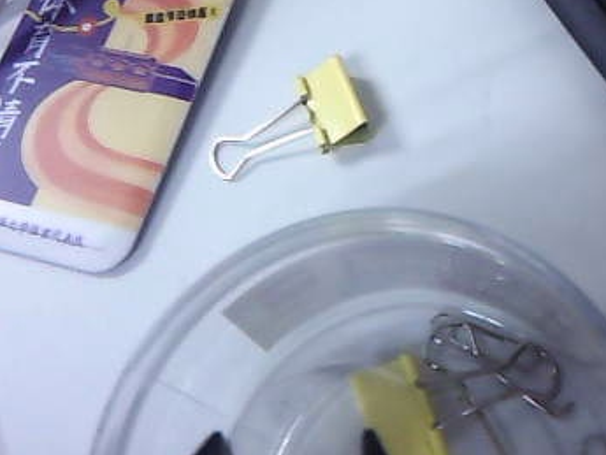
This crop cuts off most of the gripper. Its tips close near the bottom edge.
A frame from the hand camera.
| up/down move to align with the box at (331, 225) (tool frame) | down: 5.7 centimetres |
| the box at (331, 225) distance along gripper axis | 11.4 centimetres |
